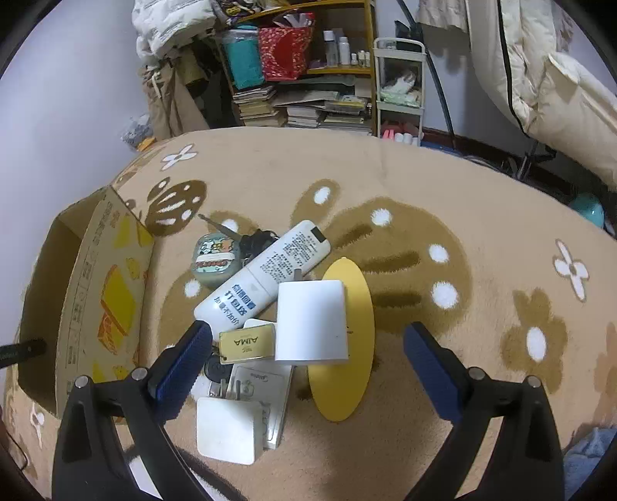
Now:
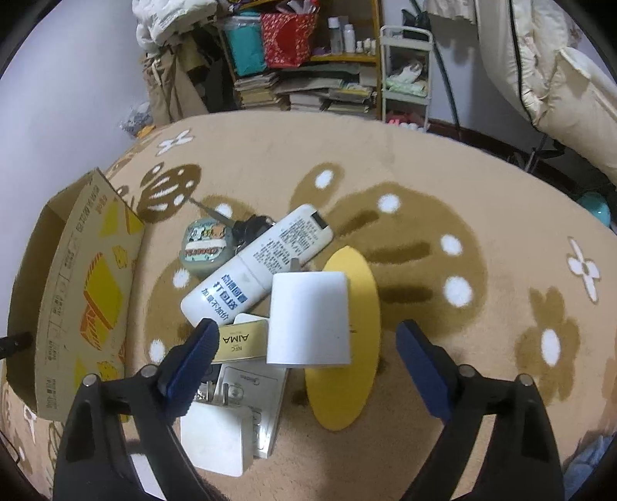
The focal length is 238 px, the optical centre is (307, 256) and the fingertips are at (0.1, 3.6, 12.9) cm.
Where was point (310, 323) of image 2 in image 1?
[313, 325]
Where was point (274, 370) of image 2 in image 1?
[281, 368]
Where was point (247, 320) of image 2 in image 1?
[256, 324]
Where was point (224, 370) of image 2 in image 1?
[235, 369]
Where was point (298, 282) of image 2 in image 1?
[301, 290]
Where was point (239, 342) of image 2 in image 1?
[249, 343]
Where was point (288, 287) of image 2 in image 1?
[292, 295]
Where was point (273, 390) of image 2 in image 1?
[280, 386]
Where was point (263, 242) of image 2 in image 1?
[268, 255]
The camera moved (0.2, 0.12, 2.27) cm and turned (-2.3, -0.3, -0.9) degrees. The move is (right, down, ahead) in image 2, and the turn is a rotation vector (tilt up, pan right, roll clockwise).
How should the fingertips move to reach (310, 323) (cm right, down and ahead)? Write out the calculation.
Same point in image 1: (313, 325)
Lens distortion: small
Corrected for the turn = (313, 325) rotated by (2.3, 0.3, 0.9) degrees = (313, 315)
Parallax in y = 315 - 323 = -8 px, too small to triangulate
Depth ≈ 13.6 cm
Right of the camera = (x - centre x) · depth / focal length = (310 - 307) · 13.6 / 238 = 0.2 cm
Down from the camera = (y - centre y) · depth / focal length = (323 - 256) · 13.6 / 238 = 3.8 cm
Offset = (right, down, depth) - fingertips = (0.2, 3.8, 13.6) - (0.1, 3.6, 12.9) = (0.1, 0.2, 0.7) cm
Is that point where the fingertips would close? maybe
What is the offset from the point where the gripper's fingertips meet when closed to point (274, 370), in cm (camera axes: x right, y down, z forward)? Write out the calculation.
Same point in image 1: (281, 368)
Lens distortion: small
Corrected for the turn = (281, 368) rotated by (2.3, 0.3, 0.9) degrees = (281, 356)
Parallax in y = 356 - 370 = -14 px
Pixels from centre = 356 - 256 = 100 px
Depth = (focal length · move down - pixels from centre · move ahead) / parallax = (238 · 0.12 - 100 · 2.27) / (-14) = (28.56 - 227) / (-14) = -198.44 / (-14) = 14.2 cm
Right of the camera ≈ -2.1 cm
Down from the camera ≈ 7.5 cm
Offset = (right, down, depth) - fingertips = (-2.1, 7.5, 14.2) - (0.1, 3.6, 12.9) = (-2.2, 3.9, 1.3) cm
Is that point where the fingertips would close? no
